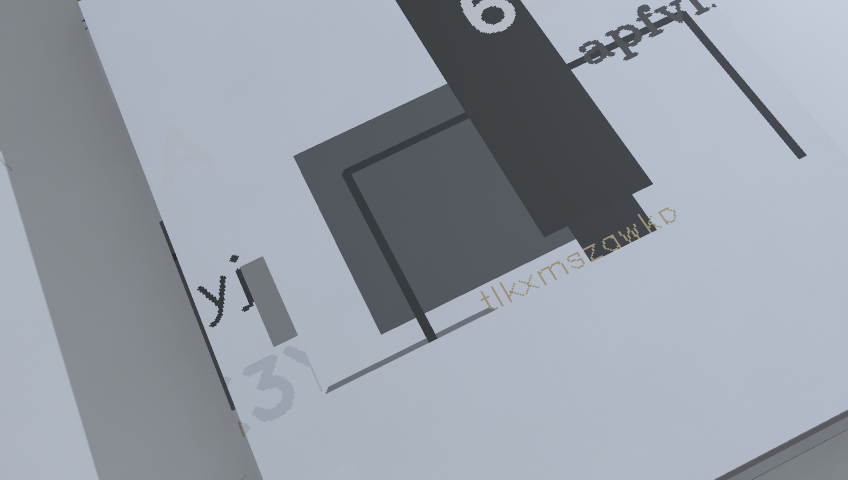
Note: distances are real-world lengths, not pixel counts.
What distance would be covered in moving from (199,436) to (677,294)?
0.336ft

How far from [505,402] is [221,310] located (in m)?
0.061

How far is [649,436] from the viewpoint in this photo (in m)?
0.181

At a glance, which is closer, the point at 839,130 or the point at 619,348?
the point at 619,348

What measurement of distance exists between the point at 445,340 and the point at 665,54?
0.266 feet

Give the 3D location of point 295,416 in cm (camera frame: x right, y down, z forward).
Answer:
(-2.5, 3.4, 19.3)

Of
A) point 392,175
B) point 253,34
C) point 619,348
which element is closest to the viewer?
point 619,348

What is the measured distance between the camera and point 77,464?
0.702ft

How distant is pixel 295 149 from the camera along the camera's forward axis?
22.3cm

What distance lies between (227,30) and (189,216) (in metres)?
0.052

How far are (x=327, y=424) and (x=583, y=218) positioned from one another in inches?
2.57

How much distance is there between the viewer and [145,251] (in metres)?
0.237

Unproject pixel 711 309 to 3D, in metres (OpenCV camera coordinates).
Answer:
(0.054, 0.013, 0.191)

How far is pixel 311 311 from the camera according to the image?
0.667ft

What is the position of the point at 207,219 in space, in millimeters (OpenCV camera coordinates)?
(-47, -4, 218)

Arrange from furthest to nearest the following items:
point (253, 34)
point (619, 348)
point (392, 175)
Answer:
1. point (253, 34)
2. point (392, 175)
3. point (619, 348)

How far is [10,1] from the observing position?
0.934 ft

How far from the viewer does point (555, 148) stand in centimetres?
21.3

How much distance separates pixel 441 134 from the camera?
0.720 ft

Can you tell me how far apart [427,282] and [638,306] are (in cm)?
4.2

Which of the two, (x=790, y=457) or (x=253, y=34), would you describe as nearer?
(x=790, y=457)

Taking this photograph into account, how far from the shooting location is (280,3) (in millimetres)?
245
